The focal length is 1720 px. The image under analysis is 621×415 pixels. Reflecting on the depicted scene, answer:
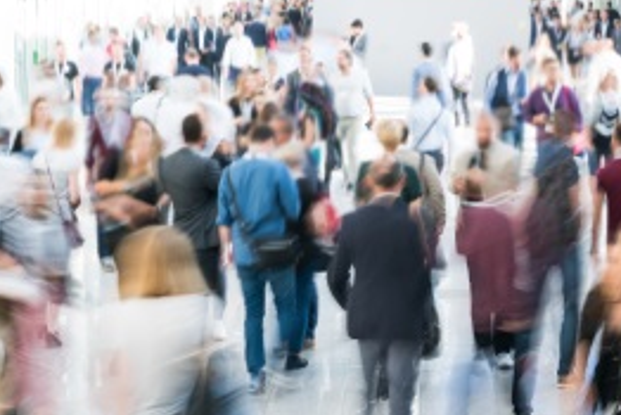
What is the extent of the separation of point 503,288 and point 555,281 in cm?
409

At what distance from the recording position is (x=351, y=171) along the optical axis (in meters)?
18.6

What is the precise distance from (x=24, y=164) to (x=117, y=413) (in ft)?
12.1

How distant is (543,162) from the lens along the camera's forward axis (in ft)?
35.9

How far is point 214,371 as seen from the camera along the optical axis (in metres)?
6.29

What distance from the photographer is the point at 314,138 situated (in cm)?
1366

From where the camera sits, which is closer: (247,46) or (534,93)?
(534,93)

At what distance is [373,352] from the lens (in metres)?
8.04

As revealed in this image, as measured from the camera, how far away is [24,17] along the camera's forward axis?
32753mm

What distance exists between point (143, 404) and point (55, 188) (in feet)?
19.0

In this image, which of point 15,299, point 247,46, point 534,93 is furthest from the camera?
point 247,46

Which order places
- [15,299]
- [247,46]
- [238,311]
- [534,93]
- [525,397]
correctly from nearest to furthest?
[15,299] → [525,397] → [238,311] → [534,93] → [247,46]

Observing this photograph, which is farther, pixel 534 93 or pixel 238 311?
pixel 534 93

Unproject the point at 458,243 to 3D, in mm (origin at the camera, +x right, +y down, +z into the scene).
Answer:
(790, 190, 9136)

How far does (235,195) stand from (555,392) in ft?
7.68

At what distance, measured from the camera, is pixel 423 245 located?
799 cm

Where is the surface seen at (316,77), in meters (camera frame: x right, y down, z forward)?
(0.06, -1.33, 17.47)

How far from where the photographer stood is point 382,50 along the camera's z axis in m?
34.6

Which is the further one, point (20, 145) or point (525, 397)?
point (20, 145)

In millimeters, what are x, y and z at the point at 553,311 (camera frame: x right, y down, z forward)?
(1810, 779, 12740)

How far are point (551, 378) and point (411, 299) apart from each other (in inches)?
131

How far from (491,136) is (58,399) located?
3.00m

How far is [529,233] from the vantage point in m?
9.41
